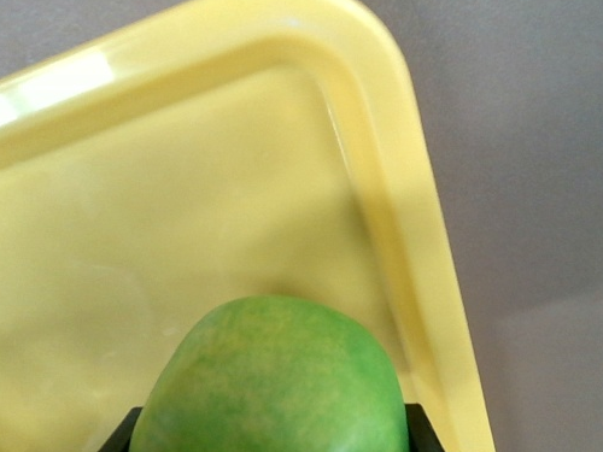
How far is the green apple at 271,421 from where the picture was taken?
Approximately 4.0 in.

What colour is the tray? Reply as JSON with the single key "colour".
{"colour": "yellow"}

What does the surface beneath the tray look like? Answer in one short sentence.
It is a plain grey surface.

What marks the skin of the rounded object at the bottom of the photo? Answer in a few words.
Mottled, paler yellowish patches

Camera distance of the spot at pixel 152,244?
Approximately 7.0 in.

